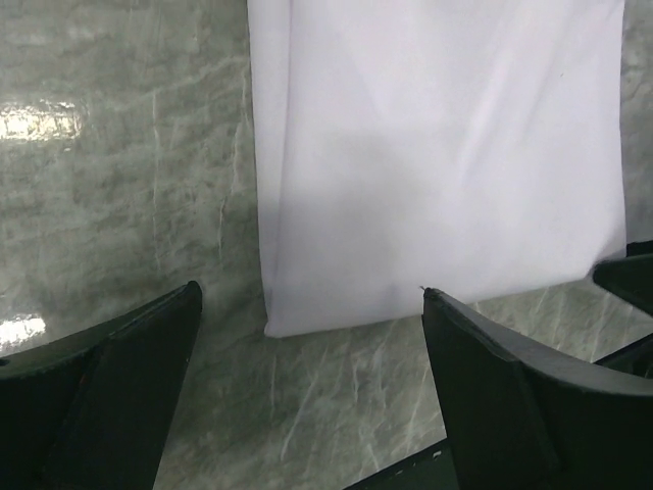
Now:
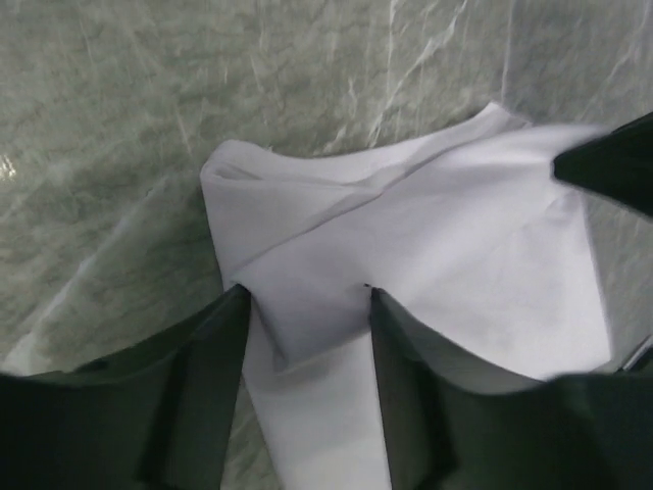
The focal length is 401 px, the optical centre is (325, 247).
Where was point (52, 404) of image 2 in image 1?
on the gripper
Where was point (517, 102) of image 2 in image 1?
out of view
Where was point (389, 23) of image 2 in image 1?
out of view
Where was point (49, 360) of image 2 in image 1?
out of view
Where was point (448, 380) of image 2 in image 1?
on the gripper
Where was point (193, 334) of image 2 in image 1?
on the gripper
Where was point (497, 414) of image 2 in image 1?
on the gripper
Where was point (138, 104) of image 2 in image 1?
out of view
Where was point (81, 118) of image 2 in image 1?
out of view
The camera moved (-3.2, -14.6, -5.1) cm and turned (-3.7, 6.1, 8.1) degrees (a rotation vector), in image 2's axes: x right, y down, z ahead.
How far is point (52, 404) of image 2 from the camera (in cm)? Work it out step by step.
Match in image 1: it moves with the camera, so can't triangulate
Depth by eye ≈ 4.5 cm
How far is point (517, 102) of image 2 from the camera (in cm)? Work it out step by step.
Match in image 1: out of view, so can't triangulate
Depth by eye ≈ 28.3 cm
